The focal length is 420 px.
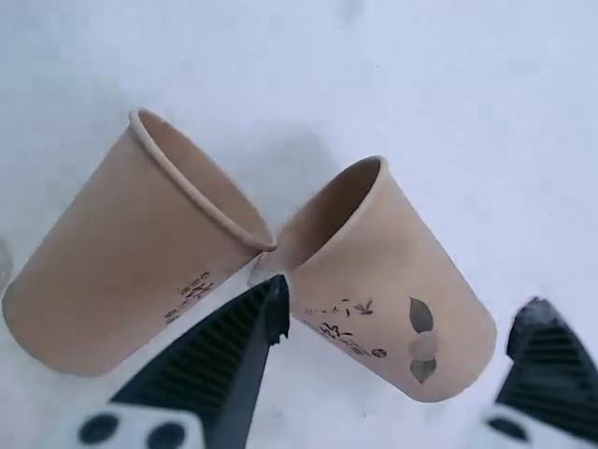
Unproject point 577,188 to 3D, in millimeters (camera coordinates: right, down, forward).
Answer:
(143, -19, 224)

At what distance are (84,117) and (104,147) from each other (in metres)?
0.016

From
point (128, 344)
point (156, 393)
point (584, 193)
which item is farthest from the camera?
point (584, 193)

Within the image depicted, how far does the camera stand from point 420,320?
0.142 meters

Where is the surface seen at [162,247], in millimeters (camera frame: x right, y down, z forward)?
(-48, 7, 139)

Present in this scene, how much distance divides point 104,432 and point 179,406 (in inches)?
0.56

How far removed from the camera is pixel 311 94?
20.5 cm

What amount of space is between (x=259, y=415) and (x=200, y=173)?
0.418ft

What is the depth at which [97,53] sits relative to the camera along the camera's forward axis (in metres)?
0.193

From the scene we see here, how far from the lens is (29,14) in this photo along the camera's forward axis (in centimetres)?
18.8

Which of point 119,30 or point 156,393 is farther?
point 119,30

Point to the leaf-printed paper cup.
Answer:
[392,281]

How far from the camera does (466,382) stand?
0.157 meters

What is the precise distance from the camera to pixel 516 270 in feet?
0.741

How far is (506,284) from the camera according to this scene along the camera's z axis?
226 millimetres

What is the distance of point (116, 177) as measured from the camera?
0.139 metres

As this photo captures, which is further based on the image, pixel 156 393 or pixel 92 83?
pixel 92 83

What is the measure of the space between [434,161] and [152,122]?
13.5 cm
